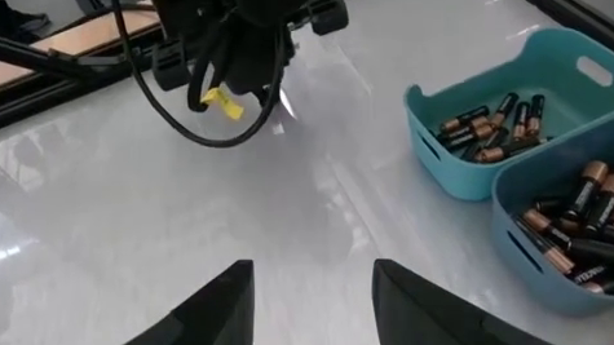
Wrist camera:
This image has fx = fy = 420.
<question>Which side would I find the blue bin near (601, 225) on relative to my fingers, left or right?
A: left B: right</question>
<answer>B</answer>
<question>Gripper-to-teal bin near (524, 102) alignment offset, please.
A: right by 20.5cm, then up by 1.5cm B: left by 20.5cm, then up by 1.5cm</question>
<answer>A</answer>
<question>What's the along-axis gap between the gripper tips and the blue bin near (601, 225)?
A: 33.4cm B: 15.9cm</question>
<answer>B</answer>
<question>gripper pushed 51cm where it points... still short of the teal bin near (524, 102)?
A: No B: Yes</question>
<answer>A</answer>
